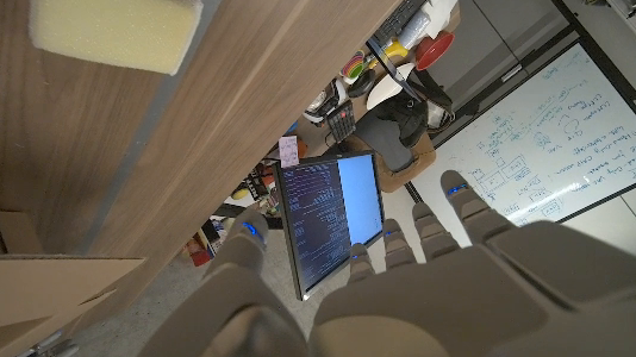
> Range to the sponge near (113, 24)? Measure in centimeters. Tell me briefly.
The estimated depth of the sponge near (113, 24) from the camera is 23.2 cm.
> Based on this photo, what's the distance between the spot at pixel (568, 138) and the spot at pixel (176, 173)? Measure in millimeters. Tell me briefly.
Straight-line distance, the spot at pixel (568, 138) to the spot at pixel (176, 173): 1978 mm.
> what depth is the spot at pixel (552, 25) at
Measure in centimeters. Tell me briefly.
The range from the camera to the spot at pixel (552, 25) is 157.1 cm.
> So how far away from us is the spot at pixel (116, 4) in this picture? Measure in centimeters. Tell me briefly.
Seen from the camera, the spot at pixel (116, 4) lies at a depth of 22.3 cm.
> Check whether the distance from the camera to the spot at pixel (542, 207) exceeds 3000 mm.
no
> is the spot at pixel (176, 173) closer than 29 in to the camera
yes
